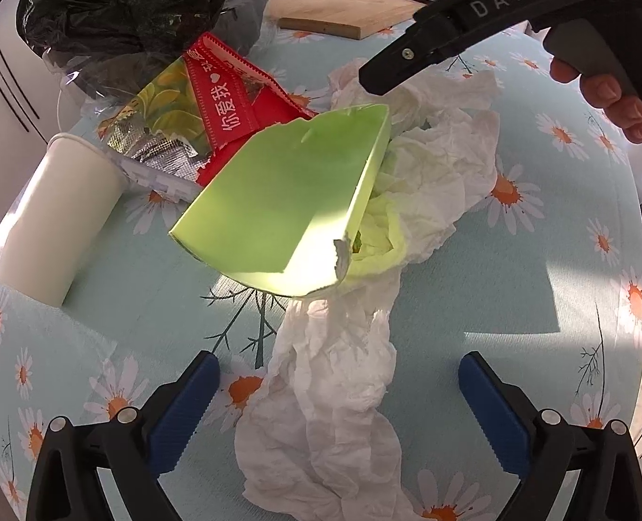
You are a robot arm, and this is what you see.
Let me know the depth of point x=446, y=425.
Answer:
9.7 cm
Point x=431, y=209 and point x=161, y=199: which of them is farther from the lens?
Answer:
point x=161, y=199
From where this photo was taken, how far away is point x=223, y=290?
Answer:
12.9 cm
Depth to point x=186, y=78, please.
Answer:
13.2 cm
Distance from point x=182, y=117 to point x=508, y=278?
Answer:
19.2 cm
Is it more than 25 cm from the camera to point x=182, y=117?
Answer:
no
